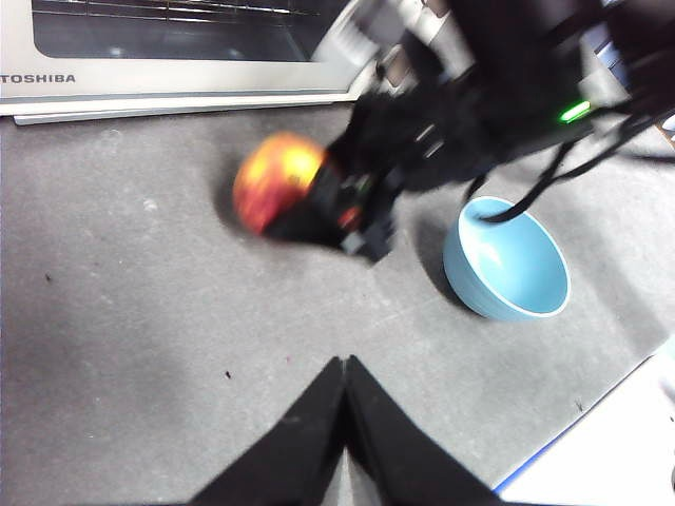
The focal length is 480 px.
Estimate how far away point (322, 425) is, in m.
0.088
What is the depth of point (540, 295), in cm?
44.3
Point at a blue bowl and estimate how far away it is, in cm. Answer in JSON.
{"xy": [504, 268], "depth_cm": 48.6}
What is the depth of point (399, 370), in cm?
37.8
